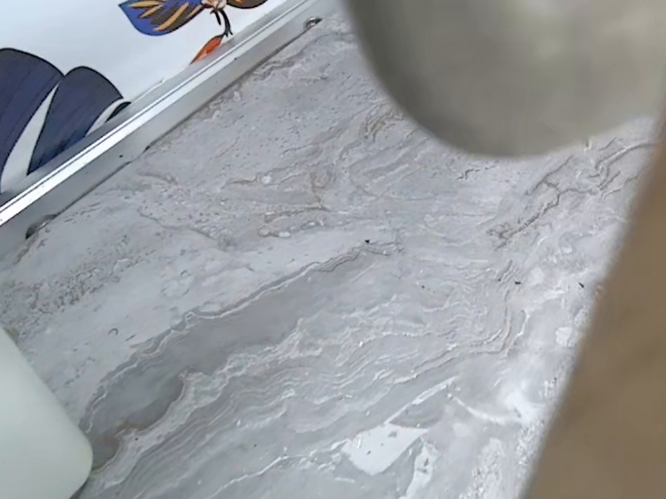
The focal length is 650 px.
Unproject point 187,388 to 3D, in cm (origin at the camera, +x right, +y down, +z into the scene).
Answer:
(-6.3, 6.1, 33.7)

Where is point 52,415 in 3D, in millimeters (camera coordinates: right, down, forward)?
(-98, 58, 282)

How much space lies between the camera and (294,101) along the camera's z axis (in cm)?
44.6

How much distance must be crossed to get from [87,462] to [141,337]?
63 millimetres

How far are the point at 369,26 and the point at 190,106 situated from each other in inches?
15.32

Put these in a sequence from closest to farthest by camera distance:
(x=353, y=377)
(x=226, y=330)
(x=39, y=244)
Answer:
(x=353, y=377) < (x=226, y=330) < (x=39, y=244)

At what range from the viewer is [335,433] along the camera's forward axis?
31.5 cm

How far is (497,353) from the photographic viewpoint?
0.33 metres

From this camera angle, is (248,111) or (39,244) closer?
(39,244)

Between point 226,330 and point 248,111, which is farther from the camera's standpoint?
point 248,111

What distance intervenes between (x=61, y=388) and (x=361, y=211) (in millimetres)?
163

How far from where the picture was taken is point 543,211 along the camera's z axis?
0.37 m

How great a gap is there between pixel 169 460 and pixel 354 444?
79 mm

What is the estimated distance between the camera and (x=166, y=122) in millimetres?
448

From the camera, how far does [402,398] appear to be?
0.32 meters

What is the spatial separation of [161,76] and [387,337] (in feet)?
0.81

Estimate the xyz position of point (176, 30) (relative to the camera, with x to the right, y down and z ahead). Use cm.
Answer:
(-9.7, -13.7, 48.0)

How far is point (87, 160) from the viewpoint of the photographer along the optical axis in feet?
1.42

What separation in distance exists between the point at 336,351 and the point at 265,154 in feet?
0.45

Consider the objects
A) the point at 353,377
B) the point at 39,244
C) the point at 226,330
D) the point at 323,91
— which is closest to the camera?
the point at 353,377

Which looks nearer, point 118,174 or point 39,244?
point 39,244

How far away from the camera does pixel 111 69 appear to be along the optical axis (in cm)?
45.7

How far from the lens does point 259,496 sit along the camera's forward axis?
0.30m
